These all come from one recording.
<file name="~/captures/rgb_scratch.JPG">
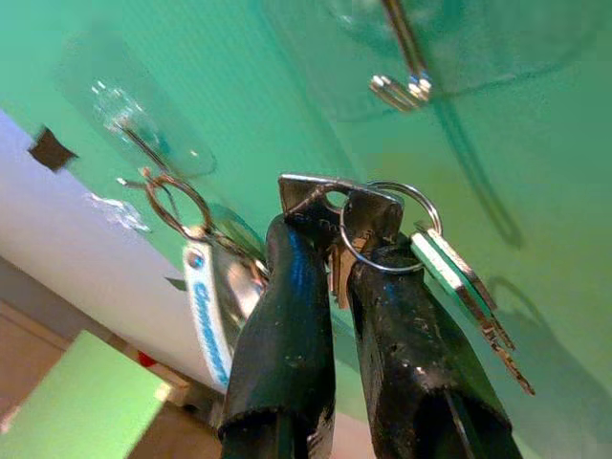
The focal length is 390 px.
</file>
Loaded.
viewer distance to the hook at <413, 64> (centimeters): 8.0
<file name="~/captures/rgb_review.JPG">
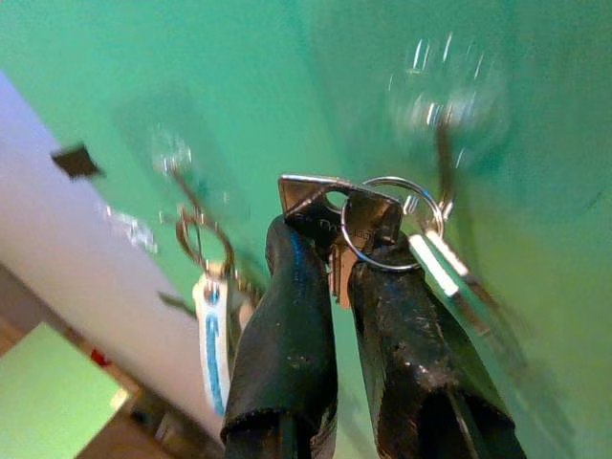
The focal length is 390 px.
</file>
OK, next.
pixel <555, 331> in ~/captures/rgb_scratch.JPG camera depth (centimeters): 12.2
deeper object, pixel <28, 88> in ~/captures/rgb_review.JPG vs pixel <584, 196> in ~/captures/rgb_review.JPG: pixel <28, 88> in ~/captures/rgb_review.JPG
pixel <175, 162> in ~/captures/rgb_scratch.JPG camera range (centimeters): 14.7
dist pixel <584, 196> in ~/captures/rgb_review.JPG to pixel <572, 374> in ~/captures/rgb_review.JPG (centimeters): 6.8
